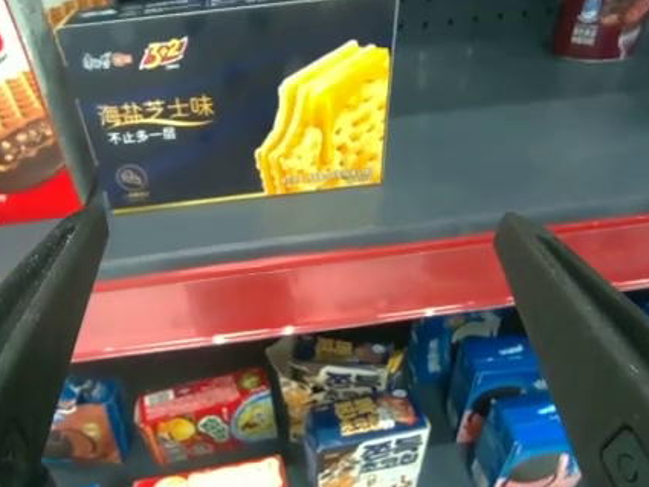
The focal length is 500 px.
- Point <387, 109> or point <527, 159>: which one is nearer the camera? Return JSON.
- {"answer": "point <387, 109>"}
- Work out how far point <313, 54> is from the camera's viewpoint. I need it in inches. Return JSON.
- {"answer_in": 9.5}
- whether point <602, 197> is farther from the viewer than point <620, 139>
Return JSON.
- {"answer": false}
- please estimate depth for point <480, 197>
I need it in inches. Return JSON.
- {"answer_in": 11.2}
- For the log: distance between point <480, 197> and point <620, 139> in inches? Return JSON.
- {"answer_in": 4.8}
